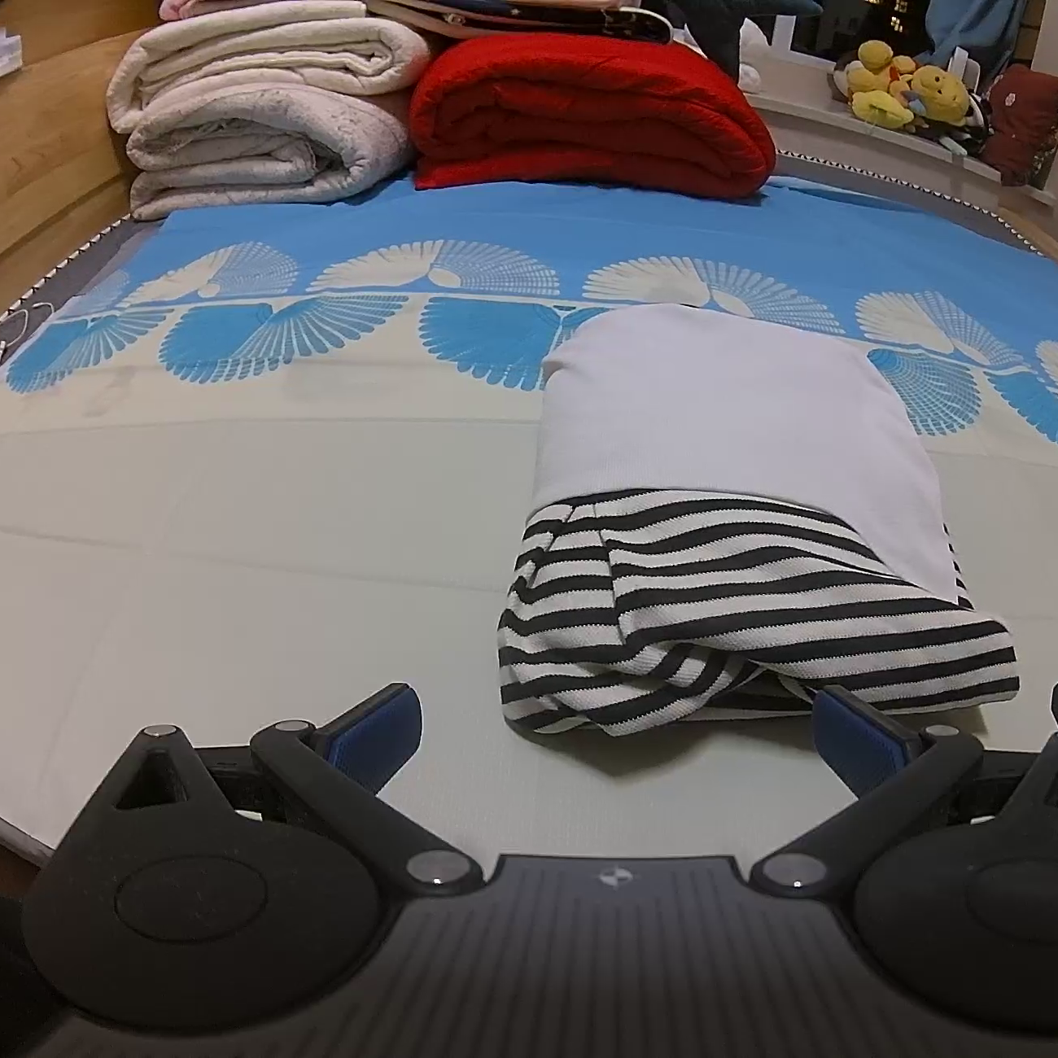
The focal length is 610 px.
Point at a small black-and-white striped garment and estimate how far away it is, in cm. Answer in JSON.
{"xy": [653, 608], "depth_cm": 23.6}
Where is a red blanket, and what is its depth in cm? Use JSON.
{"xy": [513, 104], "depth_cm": 70.3}
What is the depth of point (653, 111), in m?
0.721
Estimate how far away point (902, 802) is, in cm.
7.3
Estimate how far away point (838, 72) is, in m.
1.455
